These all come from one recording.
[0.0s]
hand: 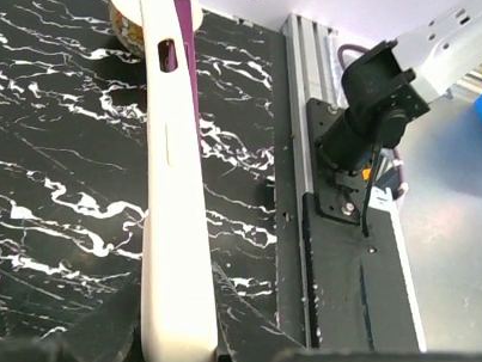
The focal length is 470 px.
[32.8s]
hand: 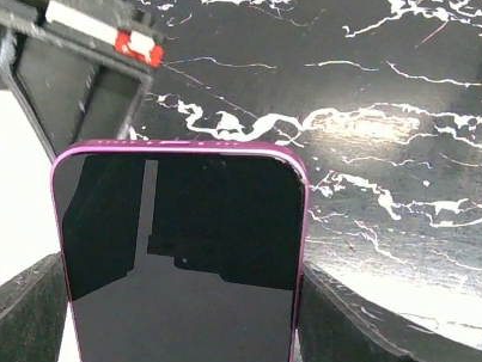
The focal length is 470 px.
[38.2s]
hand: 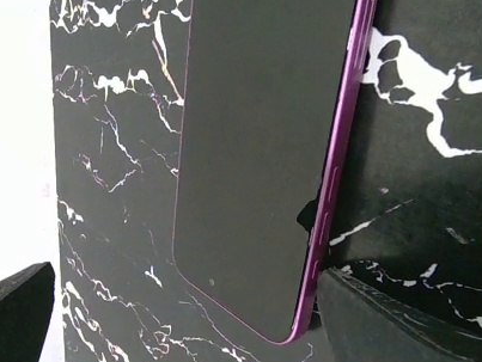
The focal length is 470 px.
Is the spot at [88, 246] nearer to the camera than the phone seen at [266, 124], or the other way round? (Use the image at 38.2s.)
The phone seen at [266, 124]
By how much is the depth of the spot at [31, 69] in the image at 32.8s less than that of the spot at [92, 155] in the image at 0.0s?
0.263 meters
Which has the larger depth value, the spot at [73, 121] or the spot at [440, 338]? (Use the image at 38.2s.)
The spot at [73, 121]
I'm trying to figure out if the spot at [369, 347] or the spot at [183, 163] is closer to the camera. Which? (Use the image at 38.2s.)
The spot at [369, 347]
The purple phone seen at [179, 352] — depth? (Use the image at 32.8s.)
Approx. 0.139 meters
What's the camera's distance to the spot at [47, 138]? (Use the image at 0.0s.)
Approx. 0.454 meters
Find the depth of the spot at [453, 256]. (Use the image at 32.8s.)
Approx. 0.323 meters
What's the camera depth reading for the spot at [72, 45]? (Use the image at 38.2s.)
Approx. 0.272 meters
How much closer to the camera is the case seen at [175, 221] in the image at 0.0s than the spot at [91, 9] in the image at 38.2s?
0.154 meters
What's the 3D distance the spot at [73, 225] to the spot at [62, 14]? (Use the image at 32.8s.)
Approx. 0.100 meters
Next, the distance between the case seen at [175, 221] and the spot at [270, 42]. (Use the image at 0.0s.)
Approx. 0.712 meters
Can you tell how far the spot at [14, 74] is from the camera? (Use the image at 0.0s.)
Approx. 0.485 meters
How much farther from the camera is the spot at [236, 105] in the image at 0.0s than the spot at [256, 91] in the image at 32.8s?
0.233 meters
